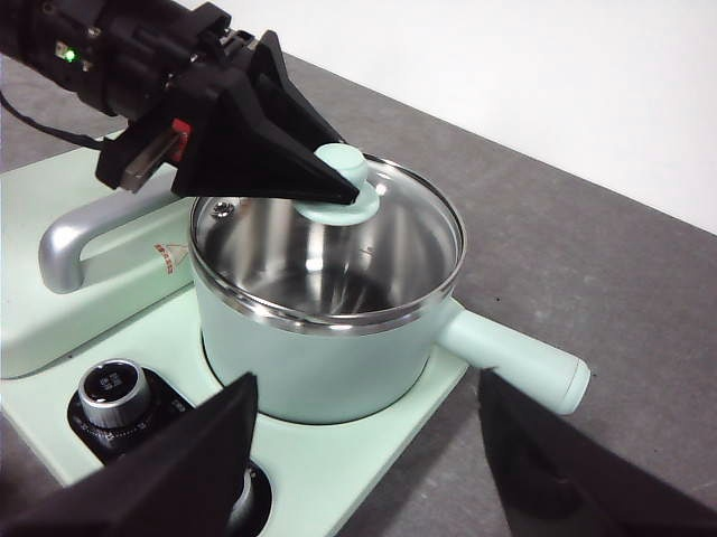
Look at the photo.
Left or right: where is the pot at pixel [322, 319] relative to the jaws?
Options: right | left
left
Distance from the jaw tips to the pot at pixel [322, 319] along the approach axis?
Options: 0.068 meters | 0.172 meters | 0.272 meters | 0.108 meters
0.108 meters
